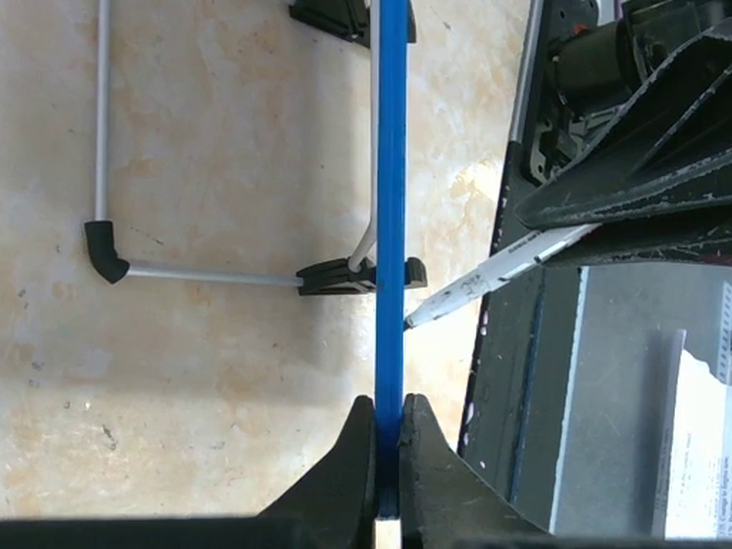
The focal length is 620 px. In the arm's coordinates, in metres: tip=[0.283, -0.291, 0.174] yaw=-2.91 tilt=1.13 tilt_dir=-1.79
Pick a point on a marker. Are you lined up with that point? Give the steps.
Marker: pixel (536, 245)
Going straight down, the gripper lands at: (144, 396)
Offset right in the picture ≈ 0.064 m
Offset up in the picture ≈ 0.051 m
Picture right, in the arm's axes = (cos(yaw), sin(yaw)) = (cos(-2.91), sin(-2.91)) = (-0.973, -0.230)
Picture up, in the arm's axes = (-sin(yaw), cos(yaw)) = (0.230, -0.973)
Move = offset right · picture right + offset up · picture up = 0.064 · (-0.973, -0.230) + 0.051 · (0.230, -0.973) = (-0.051, -0.064) m
Target = tip + move = (0.283, -0.291) + (-0.051, -0.064) = (0.232, -0.355) m
Length of the move = √((-0.051)² + (-0.064)²) = 0.082 m
Lined up (within 0.02 m)? 0.082 ≥ 0.02, so no
